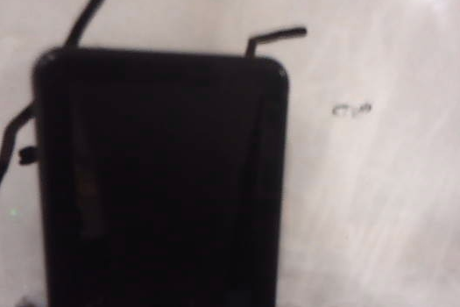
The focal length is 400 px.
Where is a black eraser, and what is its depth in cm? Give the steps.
Location: (161, 209)
Edge pixels: (42, 210), (279, 210)
Size in the image = 279 − 42 = 237 px
Real size ≈ 6.0 cm
Distance from the camera = focal length × real size ÷ size in the image = 400 × 6.0 ÷ 237 = 10.1 cm
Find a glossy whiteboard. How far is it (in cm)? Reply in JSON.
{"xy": [384, 216], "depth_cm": 12.2}
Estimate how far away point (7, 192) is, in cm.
9.4
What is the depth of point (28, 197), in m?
0.10
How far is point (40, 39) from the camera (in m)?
0.09
